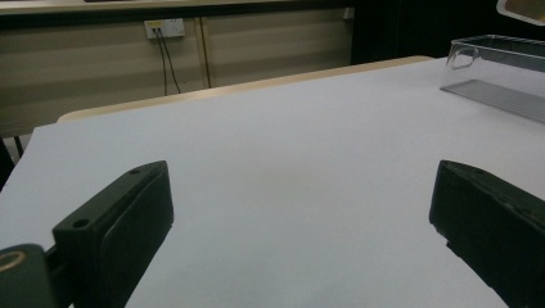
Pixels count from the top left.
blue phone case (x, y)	Not in the image.
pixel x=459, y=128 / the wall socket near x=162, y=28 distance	1317 millimetres.
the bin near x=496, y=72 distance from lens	365 millimetres.
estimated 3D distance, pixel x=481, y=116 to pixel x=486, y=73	65 millimetres.
